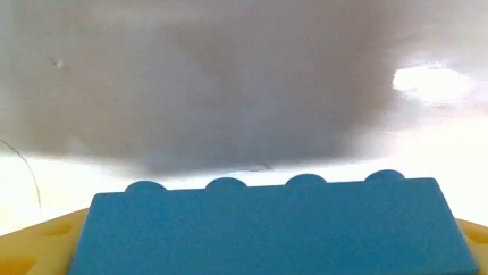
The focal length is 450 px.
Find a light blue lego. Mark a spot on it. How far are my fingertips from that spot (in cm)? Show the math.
Where the fingertips would meet: pixel (273, 236), depth ≈ 9.4 cm
Light blue lego: pixel (308, 259), depth ≈ 6.9 cm
Ahead = object depth - fingertip depth = 6.9 - 9.4 = -2.5 cm
Right of the fingertips ≈ 0.5 cm
Down from the fingertips ≈ -0.5 cm
Distance = √(ahead² + right² + down²) = √((-2.5)² + 0.5² + (-0.5)²) = 2.6 cm
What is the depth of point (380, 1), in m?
0.09
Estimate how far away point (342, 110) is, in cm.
10.5
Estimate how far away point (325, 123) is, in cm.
10.6
